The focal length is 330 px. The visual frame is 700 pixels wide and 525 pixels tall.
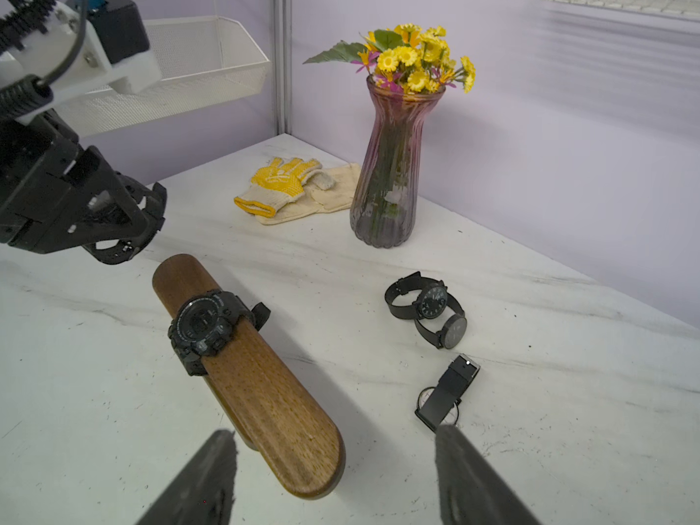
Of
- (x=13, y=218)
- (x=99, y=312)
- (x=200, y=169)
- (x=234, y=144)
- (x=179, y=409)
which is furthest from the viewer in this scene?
(x=234, y=144)

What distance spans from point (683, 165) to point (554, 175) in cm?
13.3

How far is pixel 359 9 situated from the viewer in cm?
58.7

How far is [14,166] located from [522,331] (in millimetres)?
496

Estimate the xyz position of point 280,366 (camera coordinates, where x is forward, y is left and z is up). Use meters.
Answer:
(0.260, 0.055, -0.076)

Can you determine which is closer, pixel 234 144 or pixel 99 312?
pixel 99 312

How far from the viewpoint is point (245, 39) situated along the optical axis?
54.6 cm

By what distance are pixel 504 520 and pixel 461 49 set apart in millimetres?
589

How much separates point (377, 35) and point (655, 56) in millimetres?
323

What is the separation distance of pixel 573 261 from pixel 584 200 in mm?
92

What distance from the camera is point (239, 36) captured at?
0.56 meters

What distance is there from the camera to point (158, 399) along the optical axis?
1.041ft

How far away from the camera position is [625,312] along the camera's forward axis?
1.566 ft

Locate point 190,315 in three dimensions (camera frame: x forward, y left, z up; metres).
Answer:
(0.276, 0.136, -0.042)

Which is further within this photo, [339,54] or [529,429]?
[339,54]

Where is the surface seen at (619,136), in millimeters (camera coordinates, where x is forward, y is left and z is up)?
(448, -348, 153)

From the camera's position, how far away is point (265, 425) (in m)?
0.23

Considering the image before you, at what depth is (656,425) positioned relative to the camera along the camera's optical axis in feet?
1.20

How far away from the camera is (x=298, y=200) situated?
0.57 metres

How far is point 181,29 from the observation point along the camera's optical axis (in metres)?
0.53

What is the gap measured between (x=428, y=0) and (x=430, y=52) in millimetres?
214

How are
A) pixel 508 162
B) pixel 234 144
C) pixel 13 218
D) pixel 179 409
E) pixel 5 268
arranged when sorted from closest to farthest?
pixel 13 218 → pixel 179 409 → pixel 5 268 → pixel 508 162 → pixel 234 144

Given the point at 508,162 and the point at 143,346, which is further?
the point at 508,162
